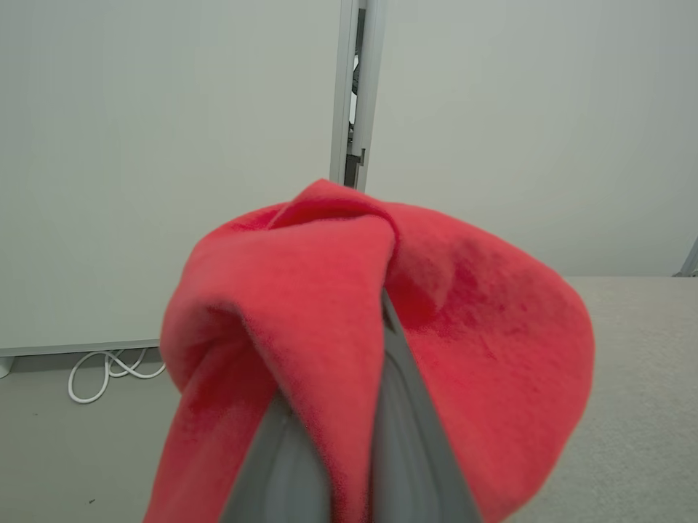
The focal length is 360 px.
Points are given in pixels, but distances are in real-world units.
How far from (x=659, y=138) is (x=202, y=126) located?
102.9 centimetres

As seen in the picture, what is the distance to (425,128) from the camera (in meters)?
0.699

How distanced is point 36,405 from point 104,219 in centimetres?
39.9

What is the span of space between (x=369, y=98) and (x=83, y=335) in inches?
29.47

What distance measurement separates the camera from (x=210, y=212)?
2.237ft

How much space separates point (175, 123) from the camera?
0.603 m

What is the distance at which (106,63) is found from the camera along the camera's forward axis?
1.783 feet

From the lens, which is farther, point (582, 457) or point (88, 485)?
point (88, 485)

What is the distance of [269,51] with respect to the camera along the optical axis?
1.926 ft

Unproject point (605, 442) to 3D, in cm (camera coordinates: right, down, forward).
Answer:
(20.1, 14.2, 27.0)

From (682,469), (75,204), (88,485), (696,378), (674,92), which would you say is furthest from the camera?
(674,92)

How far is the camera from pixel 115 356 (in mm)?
814

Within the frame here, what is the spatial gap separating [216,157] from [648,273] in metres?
1.222

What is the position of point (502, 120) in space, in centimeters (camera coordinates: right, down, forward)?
(31.5, -29.2, 72.2)

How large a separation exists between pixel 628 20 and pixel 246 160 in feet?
2.675

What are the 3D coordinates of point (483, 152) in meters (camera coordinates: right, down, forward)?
(0.285, -0.231, 0.747)

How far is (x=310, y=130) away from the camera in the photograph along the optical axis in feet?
2.156

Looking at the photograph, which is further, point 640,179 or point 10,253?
point 640,179

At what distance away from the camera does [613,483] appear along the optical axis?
0.789ft

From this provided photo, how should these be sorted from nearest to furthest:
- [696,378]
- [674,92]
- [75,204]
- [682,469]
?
[682,469], [696,378], [75,204], [674,92]

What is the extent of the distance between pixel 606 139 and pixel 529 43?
0.312 metres

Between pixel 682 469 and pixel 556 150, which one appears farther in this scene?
pixel 556 150

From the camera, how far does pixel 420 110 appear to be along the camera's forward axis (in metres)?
0.682
